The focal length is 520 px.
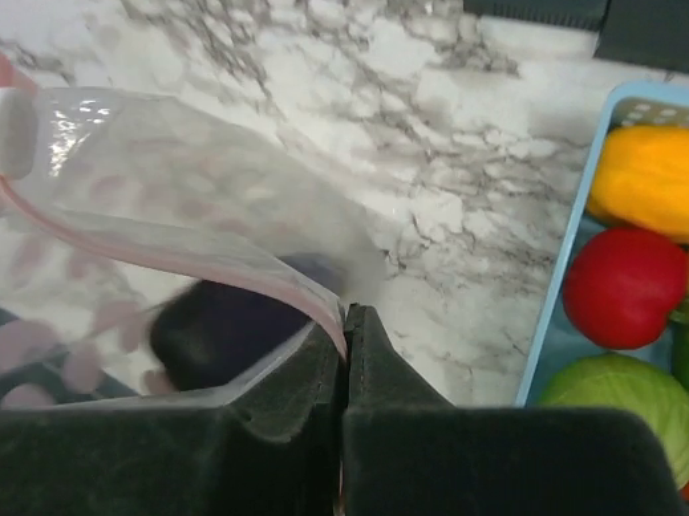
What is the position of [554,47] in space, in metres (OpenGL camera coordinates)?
(0.158, 0.159, -0.378)

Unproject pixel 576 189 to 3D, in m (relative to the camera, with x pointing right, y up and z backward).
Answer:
(0.173, 0.051, -0.376)

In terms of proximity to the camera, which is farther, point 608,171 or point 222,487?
point 608,171

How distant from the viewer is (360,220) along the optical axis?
1.372ft

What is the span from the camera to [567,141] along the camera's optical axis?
1.236 feet

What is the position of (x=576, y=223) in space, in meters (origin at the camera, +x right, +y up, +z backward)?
(0.137, 0.020, -0.298)

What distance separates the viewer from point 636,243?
0.305 meters

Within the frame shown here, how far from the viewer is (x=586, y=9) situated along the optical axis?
35.0cm

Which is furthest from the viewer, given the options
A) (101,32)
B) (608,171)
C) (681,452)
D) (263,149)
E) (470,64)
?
(101,32)

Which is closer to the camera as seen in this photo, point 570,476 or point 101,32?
point 570,476

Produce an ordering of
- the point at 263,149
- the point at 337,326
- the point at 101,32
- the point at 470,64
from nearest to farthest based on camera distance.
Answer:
the point at 337,326, the point at 470,64, the point at 263,149, the point at 101,32

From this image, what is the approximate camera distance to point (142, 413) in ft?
0.115

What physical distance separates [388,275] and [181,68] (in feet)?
0.840

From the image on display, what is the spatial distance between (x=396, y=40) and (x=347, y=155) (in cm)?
10.0

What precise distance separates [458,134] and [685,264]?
18.3 centimetres

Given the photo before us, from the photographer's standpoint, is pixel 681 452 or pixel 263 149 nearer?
pixel 681 452

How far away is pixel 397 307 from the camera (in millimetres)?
411

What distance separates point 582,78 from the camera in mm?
374

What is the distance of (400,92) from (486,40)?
3.02 inches

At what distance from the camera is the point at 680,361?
32.5cm

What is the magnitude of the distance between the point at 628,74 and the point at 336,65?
22.3 centimetres

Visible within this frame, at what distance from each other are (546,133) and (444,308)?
0.154m

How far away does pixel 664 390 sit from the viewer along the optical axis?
298mm
